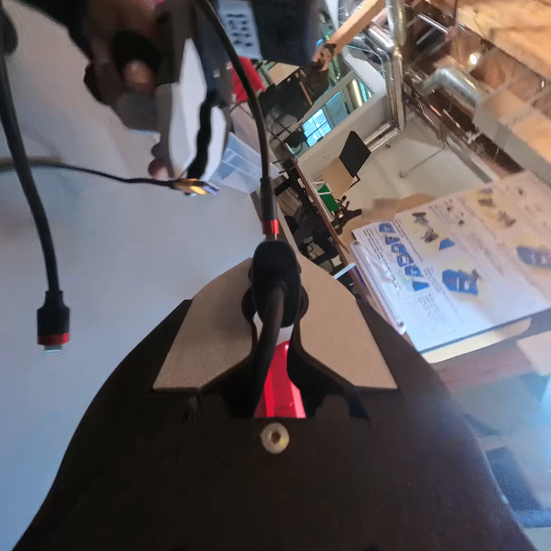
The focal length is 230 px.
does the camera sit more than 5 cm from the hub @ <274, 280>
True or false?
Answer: True
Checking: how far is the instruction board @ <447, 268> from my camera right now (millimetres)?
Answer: About 466 mm from the camera.
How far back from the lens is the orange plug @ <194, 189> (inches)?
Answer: 6.3 in, roughly.
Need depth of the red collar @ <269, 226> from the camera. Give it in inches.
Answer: About 4.0 in.
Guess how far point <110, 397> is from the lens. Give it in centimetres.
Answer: 6.1 cm.
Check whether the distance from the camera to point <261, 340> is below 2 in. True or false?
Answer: False
